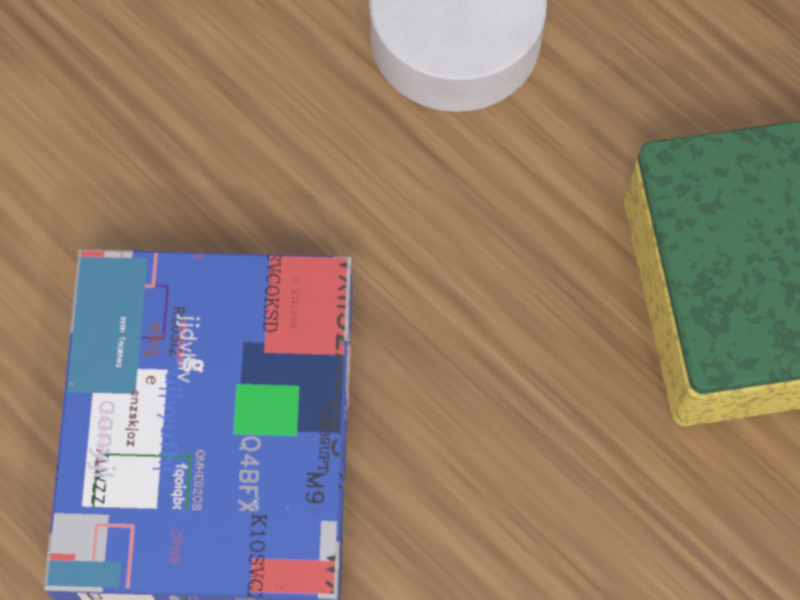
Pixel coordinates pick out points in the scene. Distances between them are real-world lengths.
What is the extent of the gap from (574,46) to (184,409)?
16.4 centimetres

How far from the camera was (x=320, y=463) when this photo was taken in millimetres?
432

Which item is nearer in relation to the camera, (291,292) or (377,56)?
(291,292)

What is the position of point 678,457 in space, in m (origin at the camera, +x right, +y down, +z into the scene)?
(0.075, 0.043, 0.463)

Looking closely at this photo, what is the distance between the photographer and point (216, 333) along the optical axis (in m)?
0.444

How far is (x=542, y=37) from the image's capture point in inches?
20.03

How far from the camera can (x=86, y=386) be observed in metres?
0.439

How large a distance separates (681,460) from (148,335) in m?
0.146

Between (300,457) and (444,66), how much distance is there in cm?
12.2

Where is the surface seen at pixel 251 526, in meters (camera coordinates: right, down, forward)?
(-0.037, 0.056, 0.426)

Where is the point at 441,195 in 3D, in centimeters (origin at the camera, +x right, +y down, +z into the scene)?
(1.2, -3.0, 49.0)

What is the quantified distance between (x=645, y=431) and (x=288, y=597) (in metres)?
0.110

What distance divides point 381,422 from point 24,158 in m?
0.130

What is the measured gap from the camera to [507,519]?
1.496ft

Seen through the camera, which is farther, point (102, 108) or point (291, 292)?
point (102, 108)

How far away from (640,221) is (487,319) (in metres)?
0.050

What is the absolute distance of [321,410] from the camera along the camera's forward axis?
437 millimetres

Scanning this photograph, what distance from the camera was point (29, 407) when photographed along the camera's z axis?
466 mm

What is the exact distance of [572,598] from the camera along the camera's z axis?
44.9 centimetres

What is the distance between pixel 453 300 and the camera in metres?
0.478
